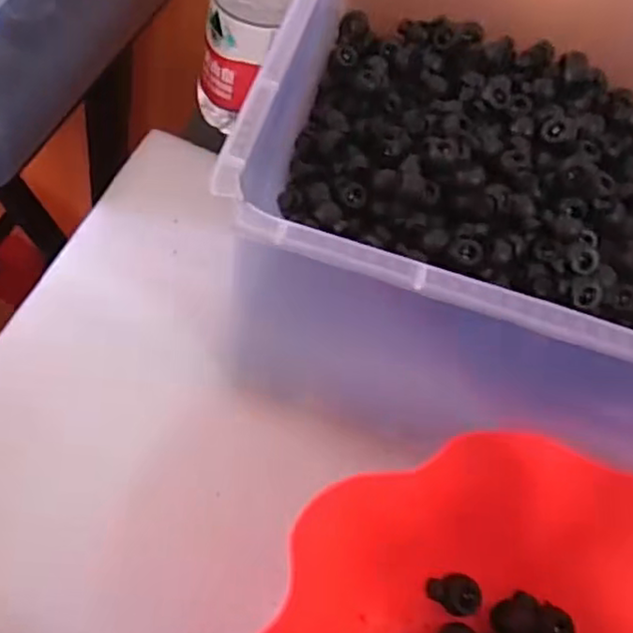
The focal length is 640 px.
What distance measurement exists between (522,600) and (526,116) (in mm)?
262

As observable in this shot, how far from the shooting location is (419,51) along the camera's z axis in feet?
1.423

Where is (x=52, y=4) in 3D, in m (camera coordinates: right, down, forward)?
(-0.146, -0.171, 0.329)

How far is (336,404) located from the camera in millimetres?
333

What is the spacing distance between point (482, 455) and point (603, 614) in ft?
0.312

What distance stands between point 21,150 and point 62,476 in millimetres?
209

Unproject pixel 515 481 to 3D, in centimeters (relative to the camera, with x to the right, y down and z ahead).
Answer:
(7.6, 7.0, 29.7)

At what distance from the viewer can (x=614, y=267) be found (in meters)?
0.395

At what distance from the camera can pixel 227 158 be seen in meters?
0.219

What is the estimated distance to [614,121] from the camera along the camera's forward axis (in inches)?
17.57

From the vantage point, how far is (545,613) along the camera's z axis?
1.042 ft

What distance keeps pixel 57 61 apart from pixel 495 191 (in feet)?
0.865

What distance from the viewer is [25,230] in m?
0.568

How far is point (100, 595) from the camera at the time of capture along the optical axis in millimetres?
276

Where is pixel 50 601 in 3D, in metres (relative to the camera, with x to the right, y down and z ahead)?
(-0.122, 0.130, 0.267)

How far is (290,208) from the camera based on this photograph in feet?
1.233

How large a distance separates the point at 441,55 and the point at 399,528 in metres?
0.289
